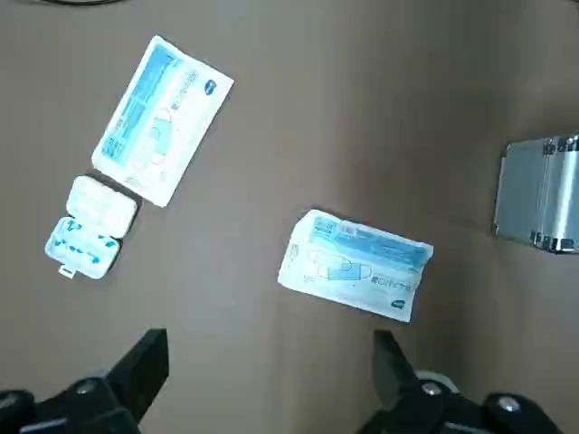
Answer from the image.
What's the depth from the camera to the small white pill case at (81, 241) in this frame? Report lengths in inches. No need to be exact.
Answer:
24 inches from the camera.
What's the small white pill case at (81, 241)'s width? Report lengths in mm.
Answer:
About 110 millimetres, judging by the image.
